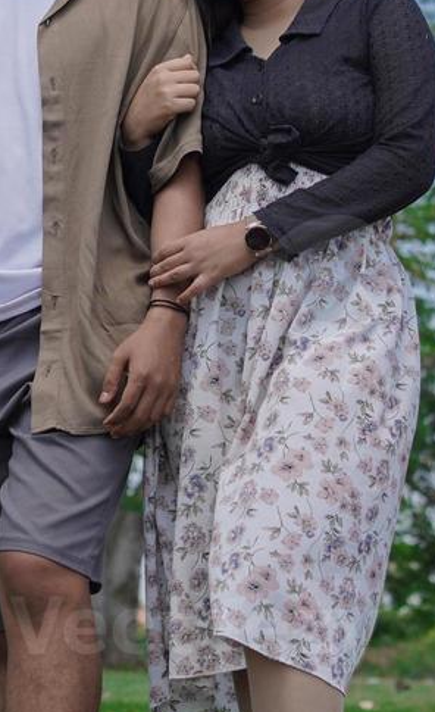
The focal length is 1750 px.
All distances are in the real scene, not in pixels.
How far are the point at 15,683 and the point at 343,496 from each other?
730 millimetres

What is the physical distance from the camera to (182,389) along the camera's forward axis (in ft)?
11.7

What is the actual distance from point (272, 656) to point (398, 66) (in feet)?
3.86

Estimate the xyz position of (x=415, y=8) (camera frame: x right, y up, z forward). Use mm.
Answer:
(404, 710, 3562)

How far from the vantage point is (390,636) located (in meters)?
25.2

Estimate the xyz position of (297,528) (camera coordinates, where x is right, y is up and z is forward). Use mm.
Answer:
(148, -319, 3250)

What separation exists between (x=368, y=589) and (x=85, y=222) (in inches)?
36.0

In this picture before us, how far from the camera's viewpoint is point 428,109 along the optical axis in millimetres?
3453

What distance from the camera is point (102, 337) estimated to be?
3.51 metres

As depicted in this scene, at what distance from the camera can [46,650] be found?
336cm

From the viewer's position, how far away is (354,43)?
357 cm

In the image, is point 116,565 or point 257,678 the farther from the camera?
point 116,565

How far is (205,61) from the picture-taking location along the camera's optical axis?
3690mm

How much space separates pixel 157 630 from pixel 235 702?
220 millimetres

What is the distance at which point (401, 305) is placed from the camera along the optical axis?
3.51 metres

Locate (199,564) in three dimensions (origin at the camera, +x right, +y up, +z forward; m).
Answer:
(-0.04, -0.41, 3.50)

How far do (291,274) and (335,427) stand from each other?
337 millimetres

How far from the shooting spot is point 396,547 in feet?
72.7

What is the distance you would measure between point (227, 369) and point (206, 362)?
1.7 inches

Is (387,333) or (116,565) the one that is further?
(116,565)
